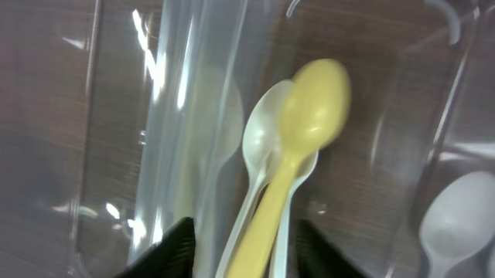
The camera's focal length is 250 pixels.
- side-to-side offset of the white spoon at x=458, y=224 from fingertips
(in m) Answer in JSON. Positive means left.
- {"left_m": -0.135}
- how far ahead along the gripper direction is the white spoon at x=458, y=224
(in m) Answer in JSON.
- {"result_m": 0.050}
